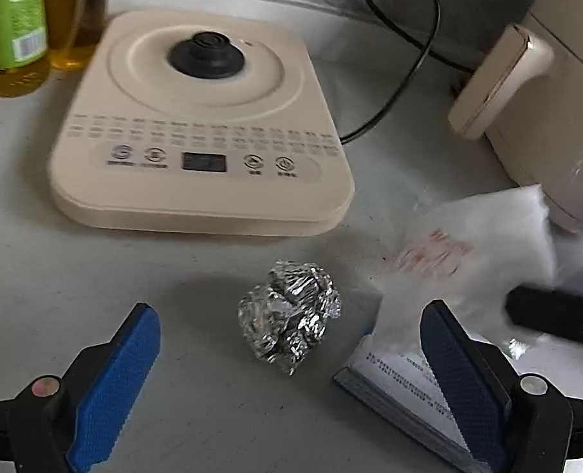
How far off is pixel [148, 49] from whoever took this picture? 10.0 inches
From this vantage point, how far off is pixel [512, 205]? 6.3 inches
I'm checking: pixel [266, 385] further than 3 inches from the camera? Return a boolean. true
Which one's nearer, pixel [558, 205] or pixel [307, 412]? pixel [307, 412]
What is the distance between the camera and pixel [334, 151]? 9.4 inches
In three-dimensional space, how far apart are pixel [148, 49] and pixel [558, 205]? 14.2 inches
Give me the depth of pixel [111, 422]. 3.1 inches
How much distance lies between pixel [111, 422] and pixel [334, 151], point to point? 7.8 inches
